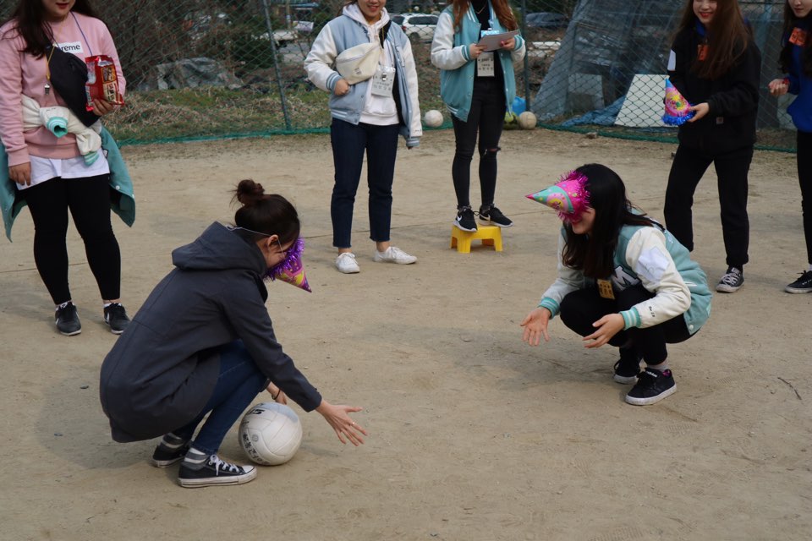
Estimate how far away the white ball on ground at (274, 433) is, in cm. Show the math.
Opposite edges: (238, 433), (303, 433)
Real span ≈ 23.1 cm
Span in the image = 303 - 238 = 65 px
Focal length ≈ 910 px
Distance from the camera = focal length · real span / span in the image = 910 · 23.1 / 65 = 323.4 cm
